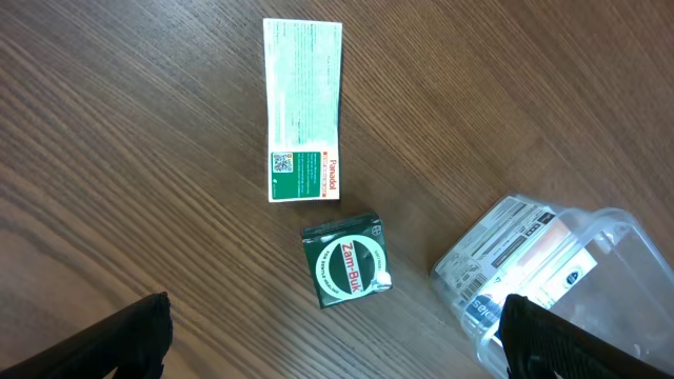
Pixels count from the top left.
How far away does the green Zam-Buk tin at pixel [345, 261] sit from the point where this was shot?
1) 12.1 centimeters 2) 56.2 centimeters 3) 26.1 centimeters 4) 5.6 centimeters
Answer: 3)
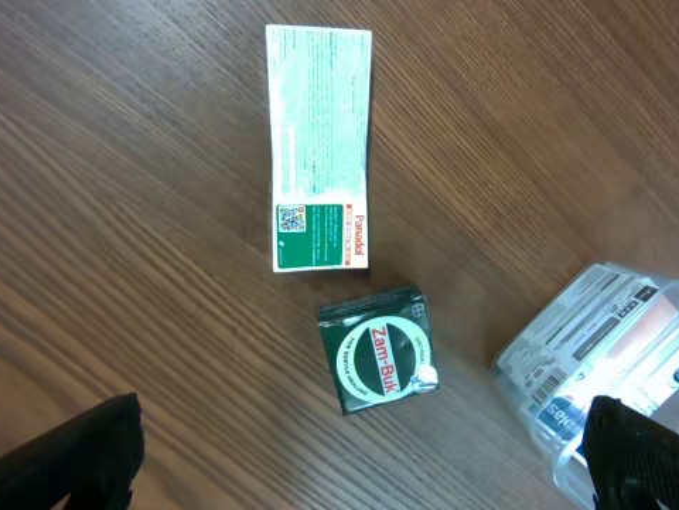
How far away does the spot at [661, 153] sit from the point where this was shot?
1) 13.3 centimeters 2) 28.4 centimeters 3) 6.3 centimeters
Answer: 2)
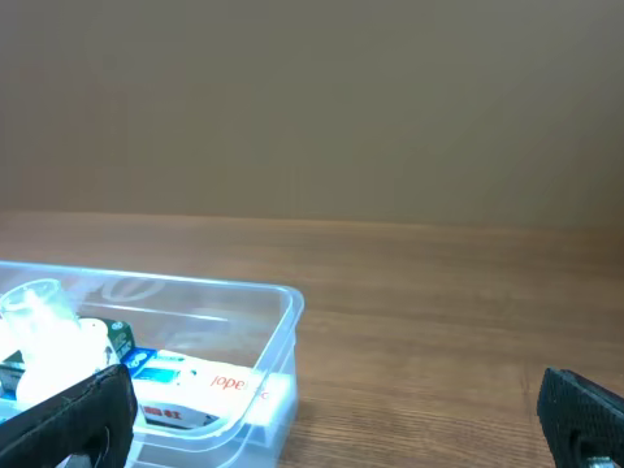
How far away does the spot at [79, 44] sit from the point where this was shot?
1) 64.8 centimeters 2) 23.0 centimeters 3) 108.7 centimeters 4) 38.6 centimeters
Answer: 1)
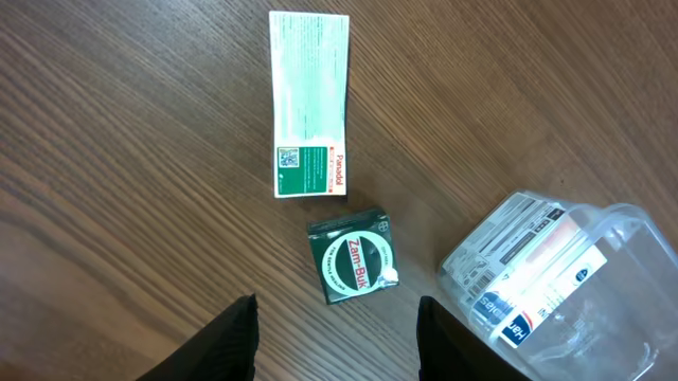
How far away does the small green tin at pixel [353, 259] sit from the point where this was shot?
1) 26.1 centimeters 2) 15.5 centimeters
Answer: 1)
